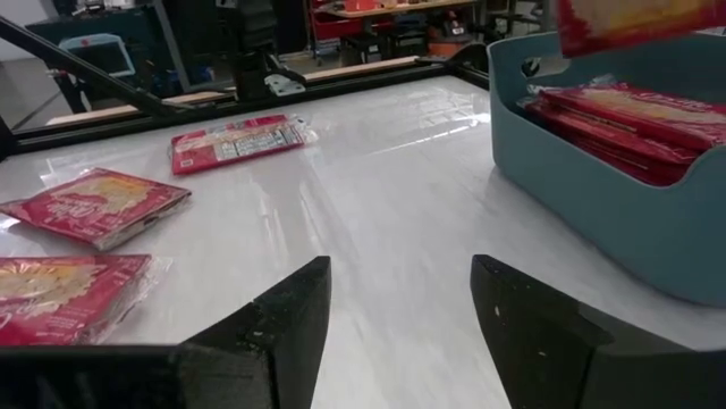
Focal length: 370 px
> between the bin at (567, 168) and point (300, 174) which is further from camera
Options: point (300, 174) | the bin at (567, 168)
point (300, 174)
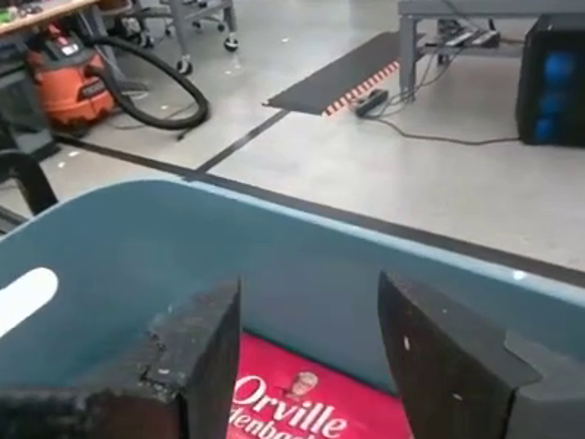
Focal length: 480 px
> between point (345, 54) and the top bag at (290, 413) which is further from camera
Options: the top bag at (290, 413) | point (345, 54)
point (345, 54)
